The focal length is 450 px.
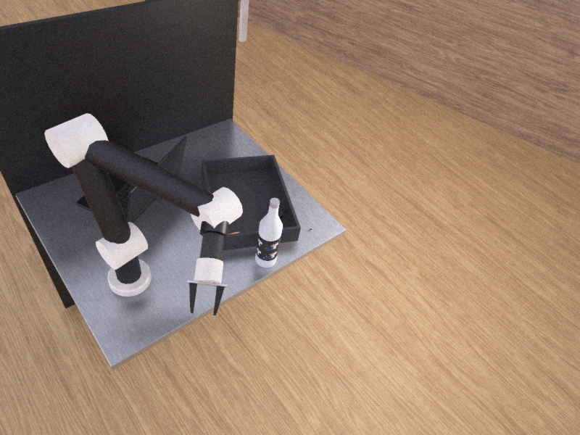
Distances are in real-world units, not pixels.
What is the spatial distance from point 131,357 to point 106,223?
40.8 cm

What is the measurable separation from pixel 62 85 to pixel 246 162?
2.313 feet

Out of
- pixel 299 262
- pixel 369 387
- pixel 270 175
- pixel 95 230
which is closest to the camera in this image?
pixel 95 230

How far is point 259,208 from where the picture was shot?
1.75 meters

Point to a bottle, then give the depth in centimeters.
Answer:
[269, 236], 144.6 centimeters

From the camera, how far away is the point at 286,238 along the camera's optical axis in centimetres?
164.2

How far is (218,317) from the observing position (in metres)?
2.33

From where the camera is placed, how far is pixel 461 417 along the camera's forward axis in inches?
84.88

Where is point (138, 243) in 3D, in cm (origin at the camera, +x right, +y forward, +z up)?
(-44.4, 131.5, -7.6)

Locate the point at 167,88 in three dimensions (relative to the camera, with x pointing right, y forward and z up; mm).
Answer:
(-482, 1766, 508)

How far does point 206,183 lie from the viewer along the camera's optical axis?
170.5 centimetres

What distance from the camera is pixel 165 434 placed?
1932 millimetres

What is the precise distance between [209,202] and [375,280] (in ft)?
5.32

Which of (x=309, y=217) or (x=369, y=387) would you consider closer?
(x=309, y=217)

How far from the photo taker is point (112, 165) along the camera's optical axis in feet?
3.70

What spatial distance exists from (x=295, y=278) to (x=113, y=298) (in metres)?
1.28

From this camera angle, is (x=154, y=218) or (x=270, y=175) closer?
(x=154, y=218)

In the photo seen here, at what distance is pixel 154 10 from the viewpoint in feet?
4.98
